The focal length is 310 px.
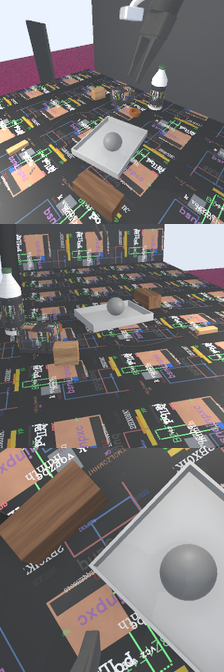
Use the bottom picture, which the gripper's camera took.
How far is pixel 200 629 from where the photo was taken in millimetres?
383

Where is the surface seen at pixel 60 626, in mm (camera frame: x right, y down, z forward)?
(-67, 87, 422)

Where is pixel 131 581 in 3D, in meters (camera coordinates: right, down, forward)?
(0.026, 0.028, 0.407)

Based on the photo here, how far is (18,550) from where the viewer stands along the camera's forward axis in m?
0.390

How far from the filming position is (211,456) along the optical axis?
0.409 m

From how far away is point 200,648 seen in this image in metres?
0.381

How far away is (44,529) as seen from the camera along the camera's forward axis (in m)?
0.387

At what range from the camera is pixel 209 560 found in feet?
1.108

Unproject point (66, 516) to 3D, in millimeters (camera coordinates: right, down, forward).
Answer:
(-54, -53, 383)

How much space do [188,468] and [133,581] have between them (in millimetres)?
162

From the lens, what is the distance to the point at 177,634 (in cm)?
38.8

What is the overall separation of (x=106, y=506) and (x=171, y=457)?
110 mm

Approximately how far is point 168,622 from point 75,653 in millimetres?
128

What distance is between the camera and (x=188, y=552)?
1.109 feet

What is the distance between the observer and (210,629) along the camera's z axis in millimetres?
381
